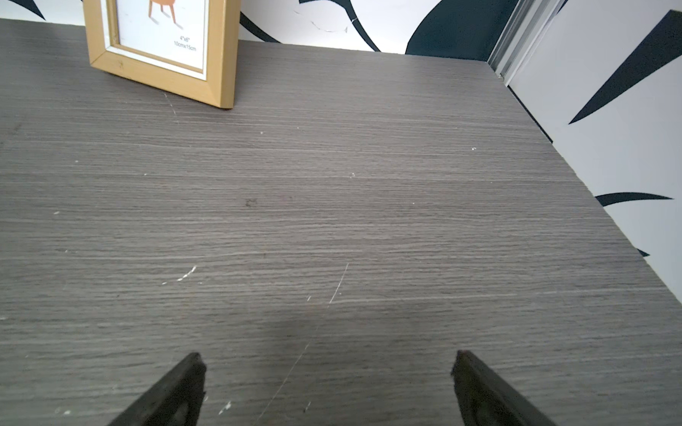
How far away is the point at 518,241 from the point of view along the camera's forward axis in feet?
0.66

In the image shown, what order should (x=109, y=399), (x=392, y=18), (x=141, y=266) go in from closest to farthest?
1. (x=109, y=399)
2. (x=141, y=266)
3. (x=392, y=18)

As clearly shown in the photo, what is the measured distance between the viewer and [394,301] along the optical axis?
0.16 m

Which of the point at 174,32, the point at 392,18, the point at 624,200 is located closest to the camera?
the point at 174,32

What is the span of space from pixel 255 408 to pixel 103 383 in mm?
73

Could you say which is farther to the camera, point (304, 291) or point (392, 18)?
point (392, 18)

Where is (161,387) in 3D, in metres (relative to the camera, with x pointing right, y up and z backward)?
(-0.053, -0.048, -0.072)

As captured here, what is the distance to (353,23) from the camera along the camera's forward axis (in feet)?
1.25

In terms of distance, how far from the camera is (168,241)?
0.530 feet

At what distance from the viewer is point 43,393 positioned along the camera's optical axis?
0.361ft

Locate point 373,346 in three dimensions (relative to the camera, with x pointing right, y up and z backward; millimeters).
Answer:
(18, -70, -142)

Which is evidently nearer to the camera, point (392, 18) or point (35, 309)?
point (35, 309)

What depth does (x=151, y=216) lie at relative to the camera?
0.17 meters

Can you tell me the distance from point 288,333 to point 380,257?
0.07 m

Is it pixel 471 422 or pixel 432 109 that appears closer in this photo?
pixel 471 422

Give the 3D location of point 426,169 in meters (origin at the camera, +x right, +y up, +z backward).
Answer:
(0.076, 0.037, -0.236)

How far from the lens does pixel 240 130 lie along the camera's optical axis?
232mm

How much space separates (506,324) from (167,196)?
0.24 m

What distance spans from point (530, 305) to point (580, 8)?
375mm

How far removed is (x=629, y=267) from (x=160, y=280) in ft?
1.08

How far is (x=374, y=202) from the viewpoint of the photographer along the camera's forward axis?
20.5 centimetres

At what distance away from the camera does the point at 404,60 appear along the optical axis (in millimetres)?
364

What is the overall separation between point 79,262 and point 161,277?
0.164 feet
